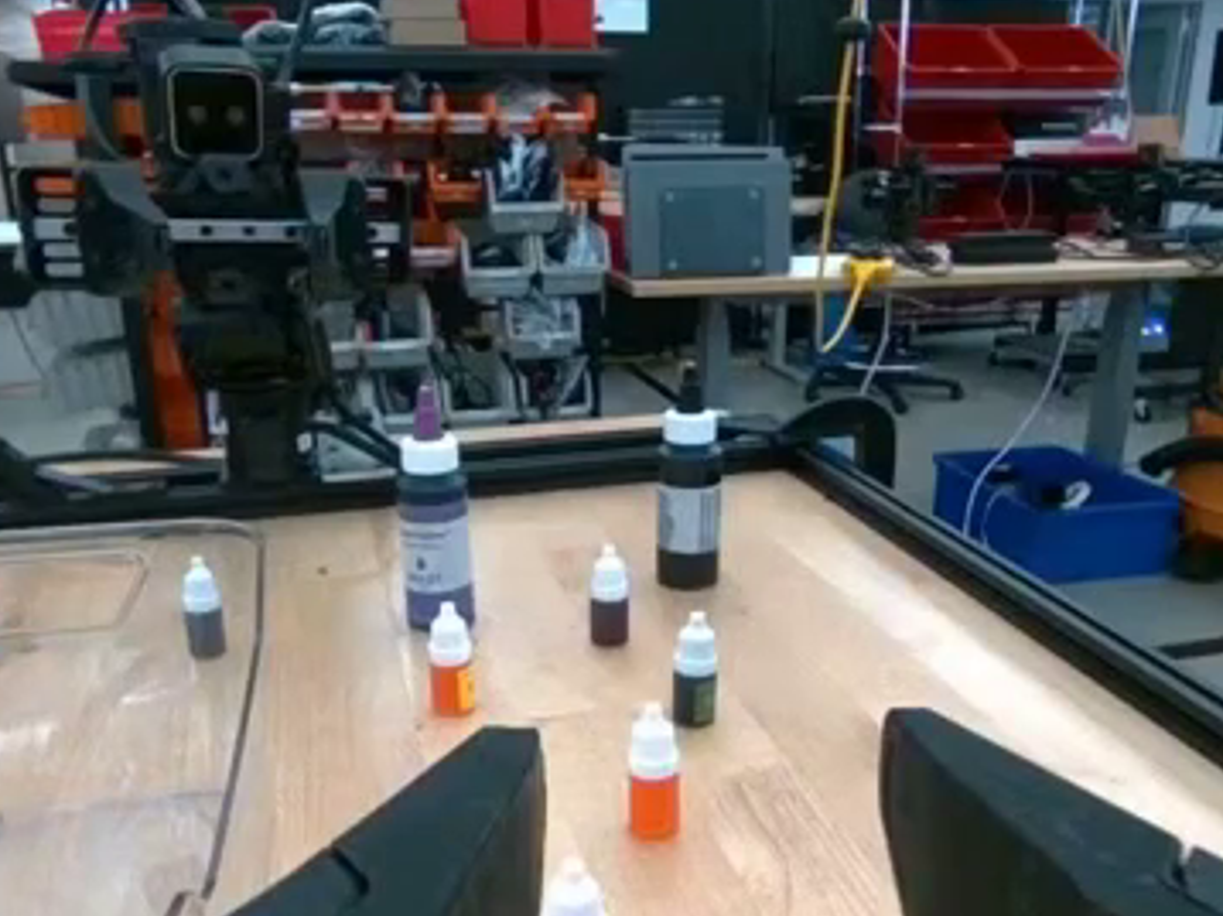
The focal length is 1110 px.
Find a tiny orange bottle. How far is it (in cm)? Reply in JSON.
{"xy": [654, 757], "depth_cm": 38.5}
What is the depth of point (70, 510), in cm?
69.4
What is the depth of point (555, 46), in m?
2.070
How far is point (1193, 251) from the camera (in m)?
2.823
